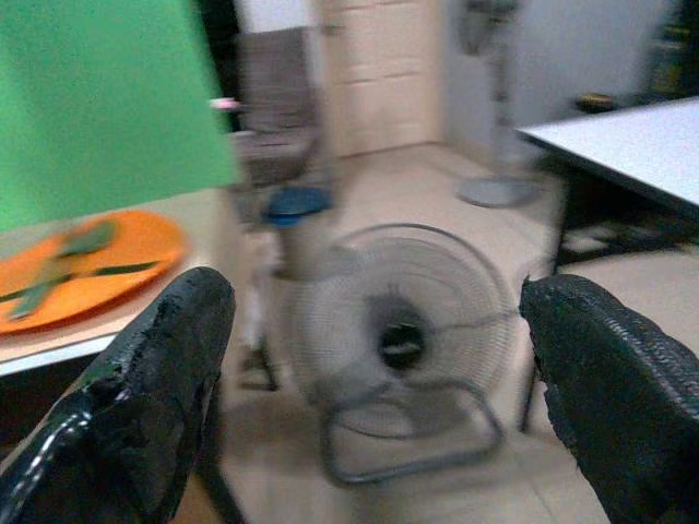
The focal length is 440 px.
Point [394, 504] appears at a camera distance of 89.3 centimetres.
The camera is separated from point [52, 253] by 53.3 centimetres.
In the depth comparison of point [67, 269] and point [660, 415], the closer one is point [660, 415].
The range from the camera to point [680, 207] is 43.8 centimetres.
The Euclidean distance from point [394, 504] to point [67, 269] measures 74.9 centimetres.
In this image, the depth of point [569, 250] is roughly 71.2 centimetres.
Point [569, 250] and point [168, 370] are 74.8 centimetres apart.
